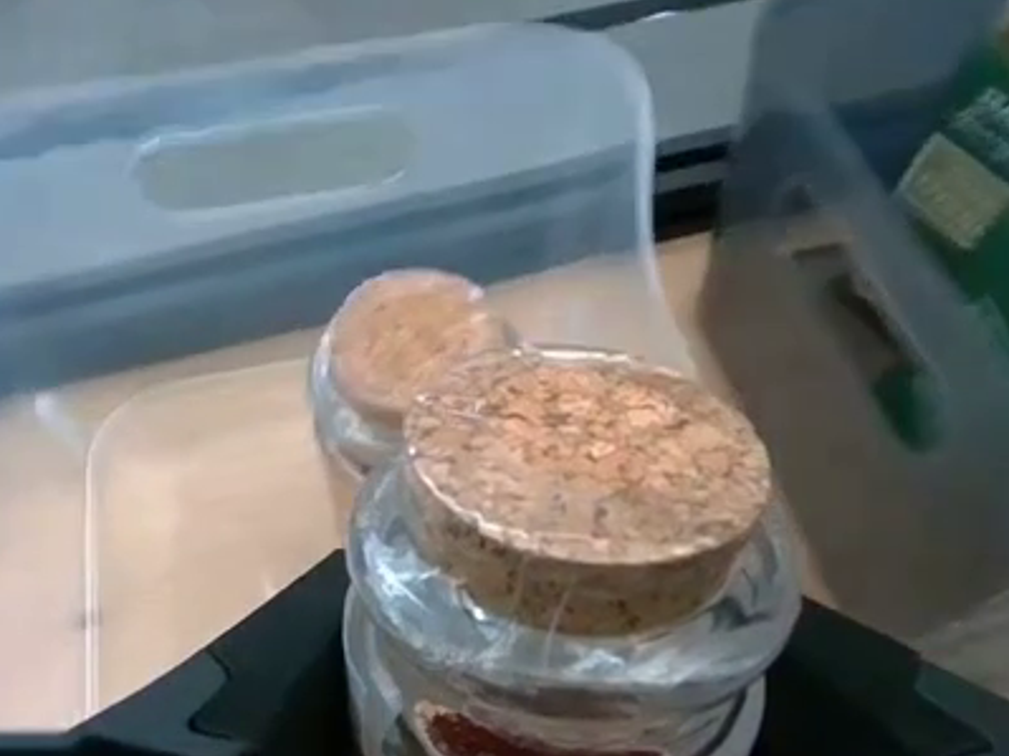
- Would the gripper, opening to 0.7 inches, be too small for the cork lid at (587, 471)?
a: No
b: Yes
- b: Yes
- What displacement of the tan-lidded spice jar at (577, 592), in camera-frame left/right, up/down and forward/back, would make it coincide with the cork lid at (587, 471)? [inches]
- 0.1 inches right, then 0.4 inches up, then 0.2 inches forward
